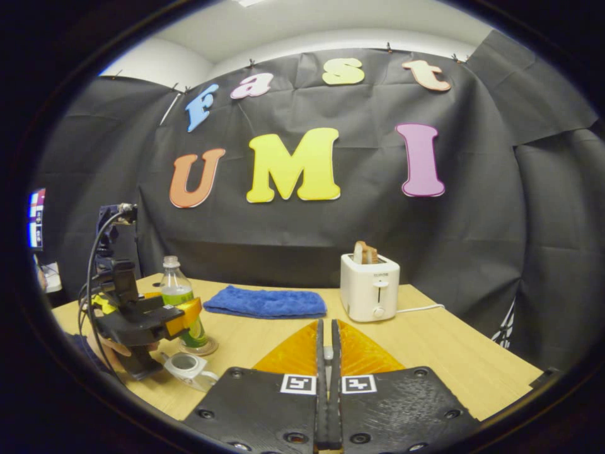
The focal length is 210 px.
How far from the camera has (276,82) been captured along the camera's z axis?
777mm

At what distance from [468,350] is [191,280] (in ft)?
3.172

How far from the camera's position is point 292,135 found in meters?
0.722

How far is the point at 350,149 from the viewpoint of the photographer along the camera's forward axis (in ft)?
2.142

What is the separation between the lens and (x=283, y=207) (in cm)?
70.7

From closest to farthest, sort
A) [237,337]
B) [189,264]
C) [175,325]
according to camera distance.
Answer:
[175,325] < [237,337] < [189,264]

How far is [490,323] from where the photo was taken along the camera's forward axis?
0.375 meters

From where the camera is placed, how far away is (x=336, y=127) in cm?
67.7

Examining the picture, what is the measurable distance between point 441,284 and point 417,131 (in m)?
0.599

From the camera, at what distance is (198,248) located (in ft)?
2.529

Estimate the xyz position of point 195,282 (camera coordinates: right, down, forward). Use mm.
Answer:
(-463, 257, 752)

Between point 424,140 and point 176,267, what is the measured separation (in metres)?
0.776

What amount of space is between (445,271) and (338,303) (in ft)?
1.228

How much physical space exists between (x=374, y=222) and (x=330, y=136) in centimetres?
39.2

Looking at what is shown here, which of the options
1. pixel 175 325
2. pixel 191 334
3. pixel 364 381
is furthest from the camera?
pixel 191 334

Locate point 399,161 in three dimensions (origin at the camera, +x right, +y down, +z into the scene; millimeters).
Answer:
(310, -248, 578)

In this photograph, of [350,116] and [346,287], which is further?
[350,116]

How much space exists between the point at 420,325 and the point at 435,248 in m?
0.312

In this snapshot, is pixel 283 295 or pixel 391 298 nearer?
pixel 391 298

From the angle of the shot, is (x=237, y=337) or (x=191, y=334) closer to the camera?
(x=191, y=334)

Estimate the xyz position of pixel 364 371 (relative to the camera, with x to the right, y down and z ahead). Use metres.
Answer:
(0.025, 0.075, 0.068)

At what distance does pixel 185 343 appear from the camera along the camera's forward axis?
0.922 feet

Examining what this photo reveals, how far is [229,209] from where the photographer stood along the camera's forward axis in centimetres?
75.2
